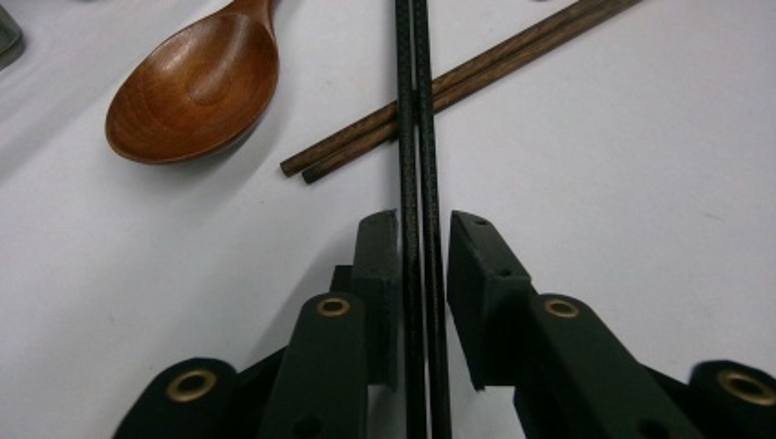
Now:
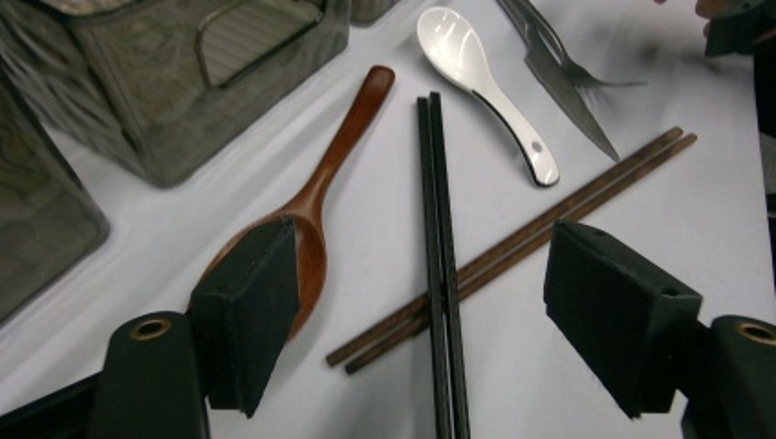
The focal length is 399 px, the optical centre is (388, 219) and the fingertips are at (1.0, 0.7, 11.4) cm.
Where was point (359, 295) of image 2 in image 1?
[320, 106]
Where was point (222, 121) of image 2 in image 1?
out of view
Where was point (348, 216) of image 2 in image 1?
[309, 25]
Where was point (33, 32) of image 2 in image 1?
out of view
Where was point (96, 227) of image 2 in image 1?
[9, 39]
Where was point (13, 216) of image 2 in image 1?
out of view
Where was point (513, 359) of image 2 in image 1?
[496, 170]
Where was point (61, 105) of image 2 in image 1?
out of view
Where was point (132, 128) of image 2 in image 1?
out of view
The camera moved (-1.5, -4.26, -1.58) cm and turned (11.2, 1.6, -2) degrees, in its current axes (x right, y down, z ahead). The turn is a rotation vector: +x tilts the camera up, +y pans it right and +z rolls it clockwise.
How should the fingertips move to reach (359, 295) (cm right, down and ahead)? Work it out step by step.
In image 1: (320, 106)
Lens distortion: small
Without the rotation = (320, 106) rotated by (-11.2, -1.6, 2) degrees = (314, 184)
Shift in y = 184 − 295 = -111 px
Pixels from centre = 184 − 219 = -35 px
Depth = (focal length × move down − pixels from centre × move ahead) / shift = (399 × (-4.26) − (-35) × (-1.58)) / (-111) = (-1699.74 − 55.3) / (-111) = -1755.04 / (-111) = 15.8 cm
Right of the camera = (x − centre x) × depth / focal length = (359 − 388) × 15.8 / 399 = -1.1 cm
Down from the camera = (y − centre y) × depth / focal length = (295 − 219) × 15.8 / 399 = 3.0 cm
From the fingertips = (right, down, depth) − fingertips = (-1.1, 3.0, 15.8) − (1.0, 0.7, 11.4) = (-2.1, 2.3, 4.4) cm
Between the fingers? no
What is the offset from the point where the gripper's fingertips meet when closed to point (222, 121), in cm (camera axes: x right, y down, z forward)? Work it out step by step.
In image 1: out of view, so can't triangulate
Depth ≈ 17.8 cm
Right of the camera = (x − centre x) × depth / focal length = (222 − 388) × 17.8 / 399 = -7.4 cm
Down from the camera = (y − centre y) × depth / focal length = (121 − 219) × 17.8 / 399 = -4.4 cm
From the fingertips = (right, down, depth) − fingertips = (-7.4, -4.4, 17.8) − (1.0, 0.7, 11.4) = (-8.4, -5.1, 6.4) cm
Between the fingers? no
